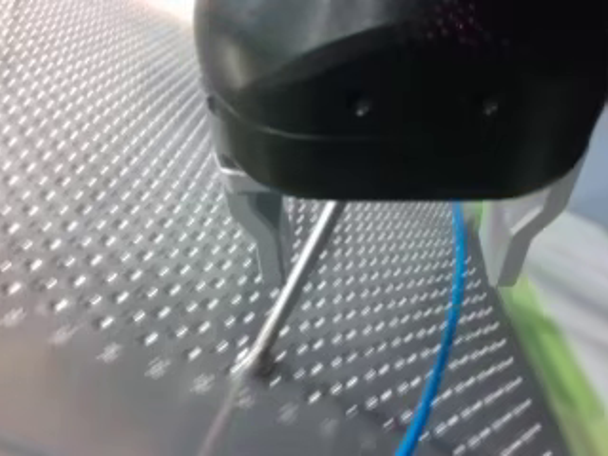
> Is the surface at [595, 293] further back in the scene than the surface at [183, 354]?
Yes.
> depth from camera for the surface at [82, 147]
389 mm.
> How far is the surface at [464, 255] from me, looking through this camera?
498 mm.
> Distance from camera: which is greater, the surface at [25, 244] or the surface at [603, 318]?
The surface at [603, 318].
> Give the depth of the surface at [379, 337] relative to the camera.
338 mm.
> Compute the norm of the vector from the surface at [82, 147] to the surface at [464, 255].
314 mm.
